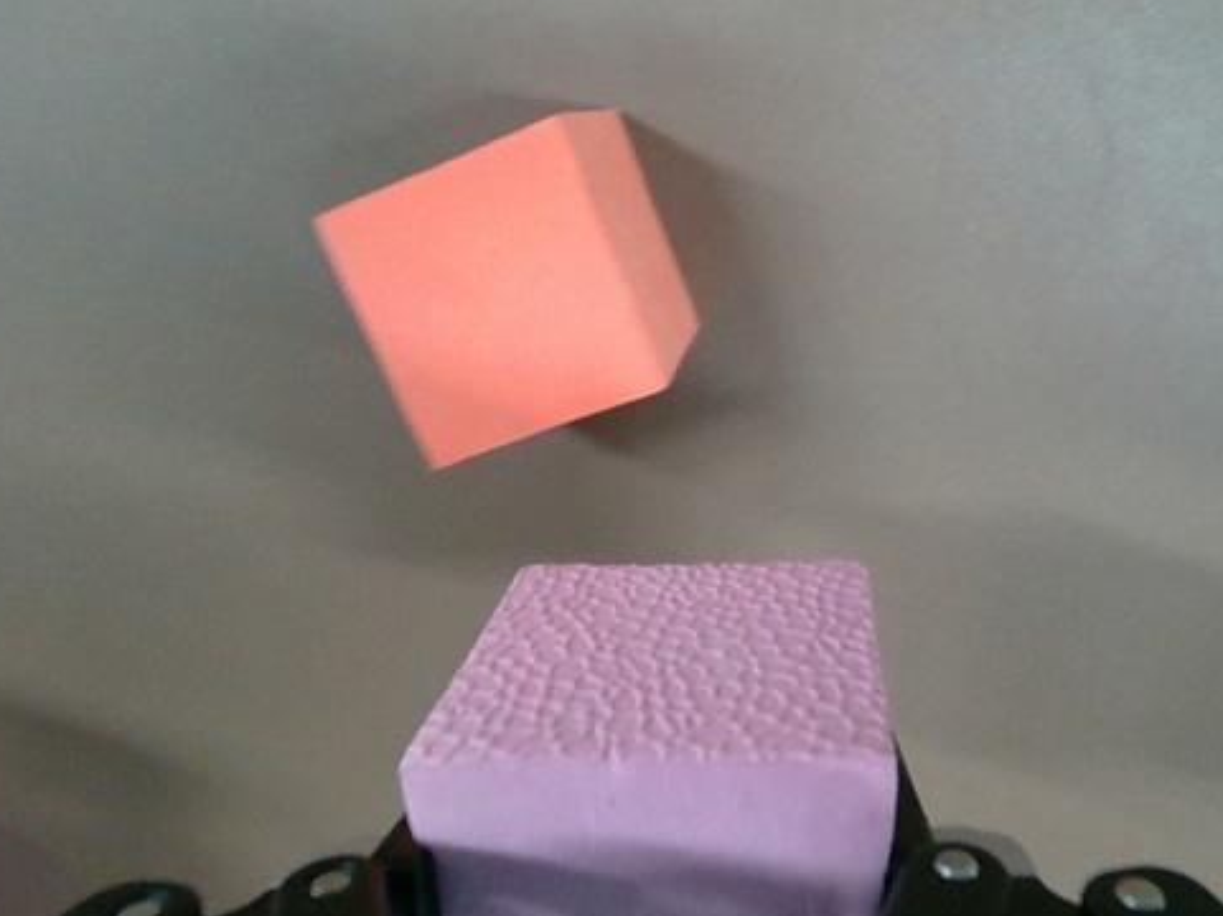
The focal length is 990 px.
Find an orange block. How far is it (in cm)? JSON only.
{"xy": [514, 283], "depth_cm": 21.0}
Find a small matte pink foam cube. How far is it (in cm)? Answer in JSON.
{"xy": [649, 774], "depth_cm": 11.7}
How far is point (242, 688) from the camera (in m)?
0.322
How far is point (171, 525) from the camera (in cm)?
30.6
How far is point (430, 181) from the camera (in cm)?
20.6
